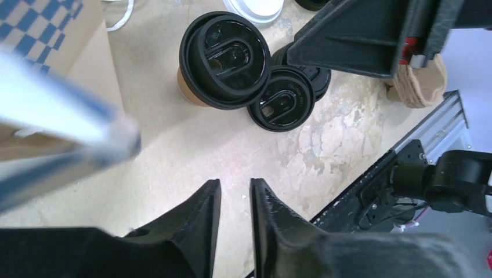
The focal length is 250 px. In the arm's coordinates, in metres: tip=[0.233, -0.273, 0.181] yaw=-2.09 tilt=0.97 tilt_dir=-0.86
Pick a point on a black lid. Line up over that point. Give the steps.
Black lid: pixel (281, 110)
Going straight down, the gripper lands at: (180, 169)
Gap right in the image ≈ 0.117 m
Gap up in the image ≈ 0.076 m
Image right, in the arm's axes = (cos(yaw), sin(yaw)) = (cos(-2.09), sin(-2.09)) = (-0.496, -0.868)
Image up, in the arm's axes = (-sin(yaw), cos(yaw)) = (0.868, -0.496)
Move = gap right × image right + gap up × image up = 0.117 × (-0.496, -0.868) + 0.076 × (0.868, -0.496) = (0.008, -0.139) m
Goal = tip + move = (0.233, -0.273) + (0.008, -0.139) = (0.241, -0.412) m
Distance to move = √(0.008² + (-0.139)²) = 0.139 m
Lined up before the move (within 0.02 m)? 0.139 ≥ 0.02, so no
